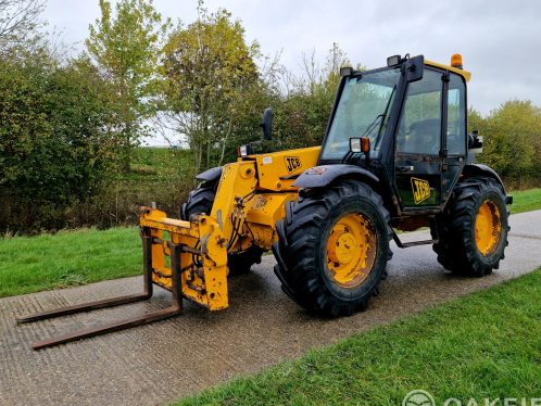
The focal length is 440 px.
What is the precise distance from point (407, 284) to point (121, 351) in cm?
302

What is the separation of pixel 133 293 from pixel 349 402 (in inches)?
109

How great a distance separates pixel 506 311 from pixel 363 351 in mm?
1541

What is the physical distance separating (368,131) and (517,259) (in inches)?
118

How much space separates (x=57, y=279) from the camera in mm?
5003

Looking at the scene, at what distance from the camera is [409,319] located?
11.8 feet

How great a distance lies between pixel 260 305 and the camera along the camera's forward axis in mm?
4116

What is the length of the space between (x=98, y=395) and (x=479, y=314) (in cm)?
294

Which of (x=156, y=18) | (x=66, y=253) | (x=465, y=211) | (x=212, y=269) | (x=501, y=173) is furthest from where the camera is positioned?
(x=501, y=173)

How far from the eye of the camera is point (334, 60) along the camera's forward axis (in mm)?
17825

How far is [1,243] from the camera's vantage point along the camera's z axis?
710 cm

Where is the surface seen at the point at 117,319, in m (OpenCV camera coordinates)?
(-1.30, 0.99, 3.82)

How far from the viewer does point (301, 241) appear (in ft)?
11.4

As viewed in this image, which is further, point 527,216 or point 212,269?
point 527,216

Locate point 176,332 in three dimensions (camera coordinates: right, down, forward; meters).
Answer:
(-0.73, 1.01, 3.49)

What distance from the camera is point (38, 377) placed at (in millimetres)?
2814

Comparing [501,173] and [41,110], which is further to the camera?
[501,173]

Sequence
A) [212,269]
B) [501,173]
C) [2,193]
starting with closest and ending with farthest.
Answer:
[212,269]
[2,193]
[501,173]

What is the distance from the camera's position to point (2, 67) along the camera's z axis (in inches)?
359

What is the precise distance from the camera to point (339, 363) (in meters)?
2.84

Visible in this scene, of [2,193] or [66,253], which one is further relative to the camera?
[2,193]

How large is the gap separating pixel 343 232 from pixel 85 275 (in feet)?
10.3

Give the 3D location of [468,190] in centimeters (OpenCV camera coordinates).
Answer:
(229, -15, 500)
